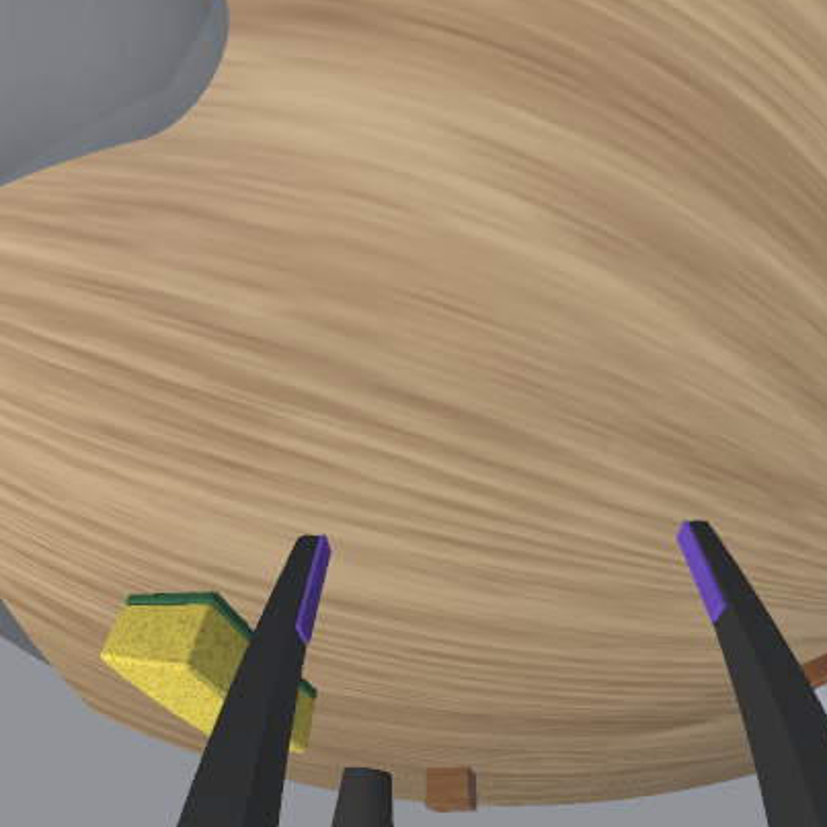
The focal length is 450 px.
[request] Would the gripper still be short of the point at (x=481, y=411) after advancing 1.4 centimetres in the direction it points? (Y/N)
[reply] Y
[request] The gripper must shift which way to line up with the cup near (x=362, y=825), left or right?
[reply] For the cup near (x=362, y=825), it's left.
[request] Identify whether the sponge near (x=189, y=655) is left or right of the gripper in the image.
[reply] From what I can see, left.
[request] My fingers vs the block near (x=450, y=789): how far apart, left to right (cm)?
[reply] 2.0 centimetres left to line up with the block near (x=450, y=789).
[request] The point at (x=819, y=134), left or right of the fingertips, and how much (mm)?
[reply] It comes to 79 millimetres right.
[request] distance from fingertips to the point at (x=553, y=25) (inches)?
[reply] About 4.6 inches straight-line.
